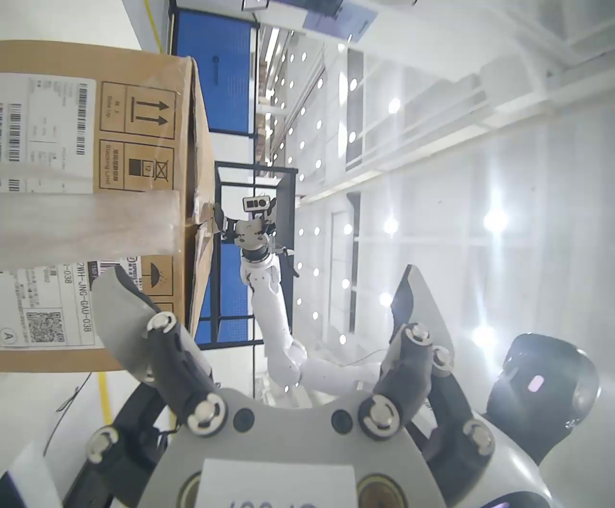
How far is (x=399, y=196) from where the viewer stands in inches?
193.45

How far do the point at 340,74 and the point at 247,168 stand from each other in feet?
16.235

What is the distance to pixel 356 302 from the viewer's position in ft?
18.379

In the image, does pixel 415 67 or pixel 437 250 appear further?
pixel 437 250

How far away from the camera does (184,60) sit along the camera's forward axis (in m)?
0.148

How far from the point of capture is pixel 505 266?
3.696 meters

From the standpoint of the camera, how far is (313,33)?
9.981ft

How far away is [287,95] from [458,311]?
19.479 ft

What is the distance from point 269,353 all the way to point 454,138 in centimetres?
493.5

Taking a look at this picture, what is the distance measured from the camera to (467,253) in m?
4.082

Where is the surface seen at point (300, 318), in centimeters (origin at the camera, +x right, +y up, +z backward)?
(18.3, -174.8, -673.3)

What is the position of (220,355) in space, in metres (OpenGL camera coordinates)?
(-0.982, -1.299, -3.043)

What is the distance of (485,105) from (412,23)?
64.70 inches

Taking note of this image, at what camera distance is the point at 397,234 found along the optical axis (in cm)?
501.0

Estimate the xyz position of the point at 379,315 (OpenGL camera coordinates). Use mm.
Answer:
(1983, -1329, -5297)

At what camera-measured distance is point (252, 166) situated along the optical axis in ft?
3.155

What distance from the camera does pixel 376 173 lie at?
4954 mm

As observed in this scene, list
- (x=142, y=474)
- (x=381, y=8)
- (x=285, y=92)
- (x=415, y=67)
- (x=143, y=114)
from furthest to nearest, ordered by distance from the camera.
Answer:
(x=285, y=92)
(x=415, y=67)
(x=381, y=8)
(x=143, y=114)
(x=142, y=474)

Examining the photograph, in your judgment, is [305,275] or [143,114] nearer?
[143,114]

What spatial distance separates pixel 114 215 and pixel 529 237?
506.7 cm

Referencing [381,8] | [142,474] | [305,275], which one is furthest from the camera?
[305,275]

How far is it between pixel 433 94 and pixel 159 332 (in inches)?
212.30
